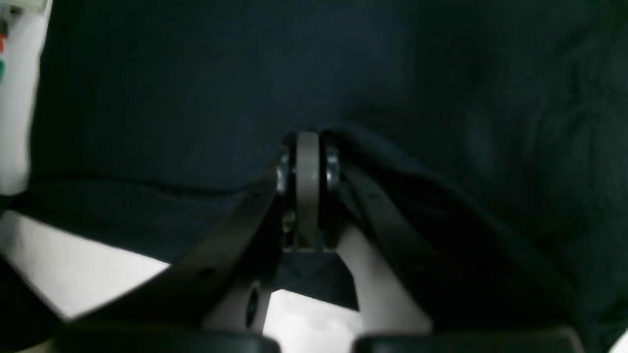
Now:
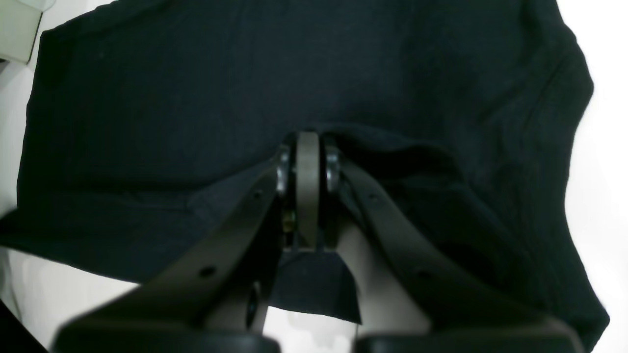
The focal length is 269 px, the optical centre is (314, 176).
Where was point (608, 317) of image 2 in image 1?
out of view
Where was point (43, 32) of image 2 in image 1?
out of view
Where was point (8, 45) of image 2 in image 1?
out of view
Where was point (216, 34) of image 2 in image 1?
out of view
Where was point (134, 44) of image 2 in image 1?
out of view
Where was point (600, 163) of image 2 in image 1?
out of view
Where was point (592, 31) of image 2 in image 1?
out of view
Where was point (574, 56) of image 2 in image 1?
out of view
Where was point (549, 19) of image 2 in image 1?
out of view
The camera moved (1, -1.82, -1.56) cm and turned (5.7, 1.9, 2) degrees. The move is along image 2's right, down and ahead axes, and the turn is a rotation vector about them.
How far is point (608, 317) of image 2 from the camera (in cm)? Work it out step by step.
Same point in image 1: out of view, so can't triangulate
Depth by eye ≈ 13.7 cm
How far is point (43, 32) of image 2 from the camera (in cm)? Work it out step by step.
Same point in image 1: out of view, so can't triangulate
Depth by eye ≈ 42.1 cm
